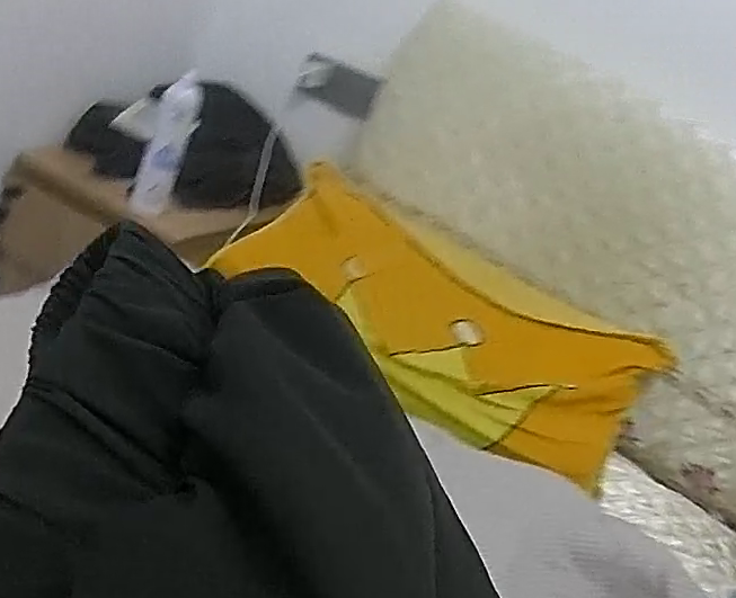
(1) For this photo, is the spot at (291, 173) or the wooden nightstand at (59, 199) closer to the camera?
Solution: The wooden nightstand at (59, 199).
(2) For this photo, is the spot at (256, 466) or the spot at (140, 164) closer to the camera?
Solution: The spot at (256, 466).
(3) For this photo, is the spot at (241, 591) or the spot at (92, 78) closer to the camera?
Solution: The spot at (241, 591).
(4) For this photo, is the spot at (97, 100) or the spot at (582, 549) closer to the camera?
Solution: The spot at (582, 549).
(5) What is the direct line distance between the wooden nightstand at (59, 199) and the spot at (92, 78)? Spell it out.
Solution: Two hundred sixty-two millimetres.
